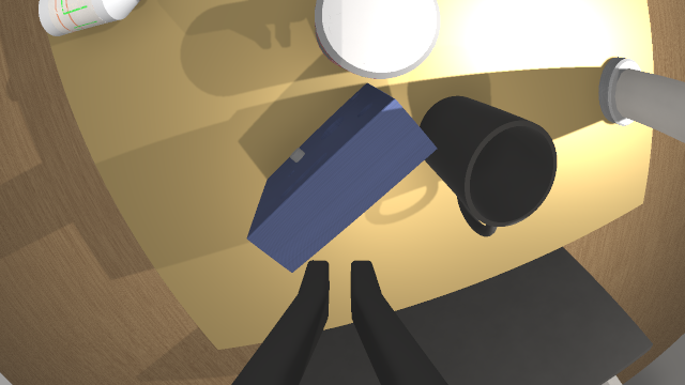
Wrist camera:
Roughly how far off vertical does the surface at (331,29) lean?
approx. 90 deg
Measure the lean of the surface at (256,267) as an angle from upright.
approx. 90 deg
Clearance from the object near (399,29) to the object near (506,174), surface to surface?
approx. 6.4 centimeters
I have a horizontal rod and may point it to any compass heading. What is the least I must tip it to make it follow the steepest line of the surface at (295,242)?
approx. 0 deg
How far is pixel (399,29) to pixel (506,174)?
approx. 17.5 centimeters
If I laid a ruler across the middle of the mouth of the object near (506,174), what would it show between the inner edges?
approx. 7.5 centimeters
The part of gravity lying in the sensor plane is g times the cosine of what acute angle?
approx. 65 deg
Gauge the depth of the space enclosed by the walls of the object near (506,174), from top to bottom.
approx. 10.7 centimeters
